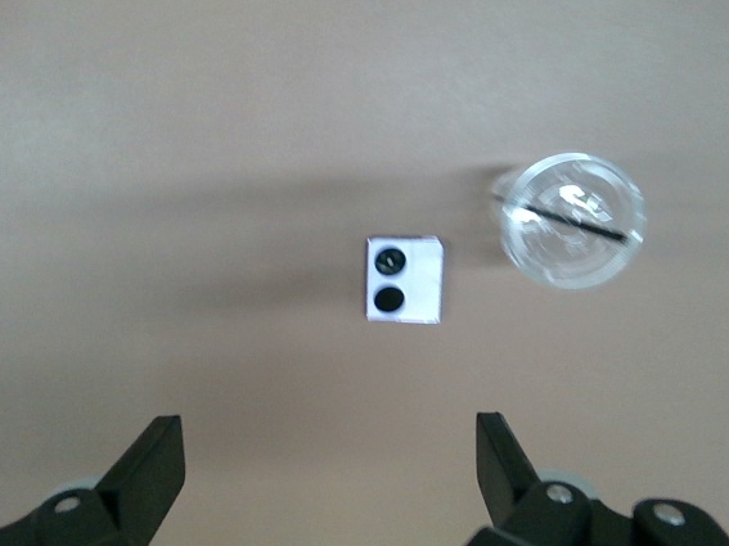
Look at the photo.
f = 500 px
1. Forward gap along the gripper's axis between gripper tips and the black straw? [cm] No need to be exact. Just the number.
19
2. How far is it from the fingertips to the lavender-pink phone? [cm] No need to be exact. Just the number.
34
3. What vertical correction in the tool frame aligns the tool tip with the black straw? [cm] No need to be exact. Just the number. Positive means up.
5
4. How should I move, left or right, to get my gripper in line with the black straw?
right
